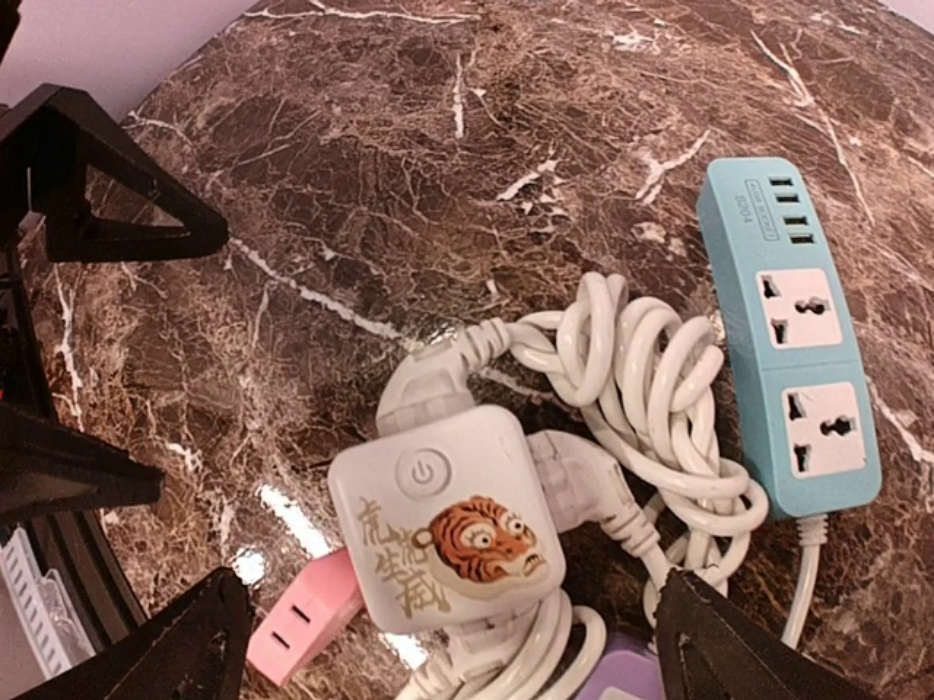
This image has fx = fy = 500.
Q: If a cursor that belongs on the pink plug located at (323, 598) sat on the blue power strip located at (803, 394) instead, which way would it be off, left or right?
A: Right.
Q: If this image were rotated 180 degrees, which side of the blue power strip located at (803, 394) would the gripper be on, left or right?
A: Right.
